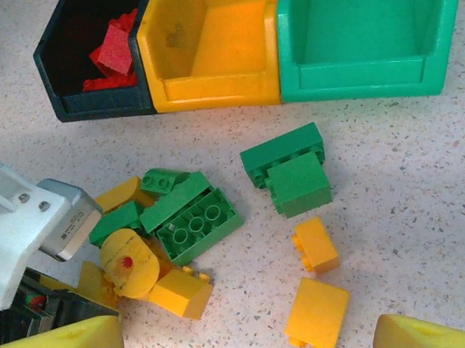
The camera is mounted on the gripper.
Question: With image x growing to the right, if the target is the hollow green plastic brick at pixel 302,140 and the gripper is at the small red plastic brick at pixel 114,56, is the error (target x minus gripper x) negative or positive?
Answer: positive

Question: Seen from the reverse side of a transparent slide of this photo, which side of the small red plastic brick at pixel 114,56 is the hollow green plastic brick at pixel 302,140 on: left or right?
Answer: left

